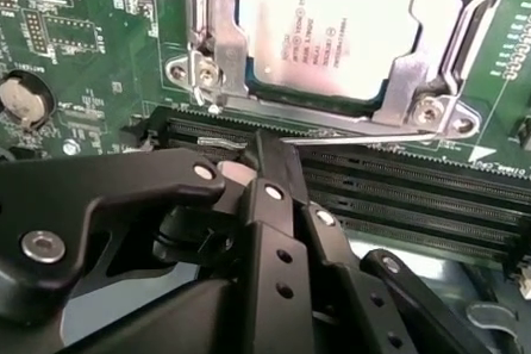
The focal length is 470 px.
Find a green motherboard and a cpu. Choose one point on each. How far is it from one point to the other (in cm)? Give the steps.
Green motherboard: at (81, 38), depth ≈ 16.7 cm
Cpu: at (331, 14), depth ≈ 12.8 cm
Difference across the image ≈ 8.1 cm
Depth difference = 16.7 - 12.8 = 3.9 cm
Total distance = √(difference across the image² + depth difference²) = √(8.1² + 3.9²) = 9.0 cm
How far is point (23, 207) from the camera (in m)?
0.078
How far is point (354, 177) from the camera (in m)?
0.171
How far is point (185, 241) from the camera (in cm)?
11.3
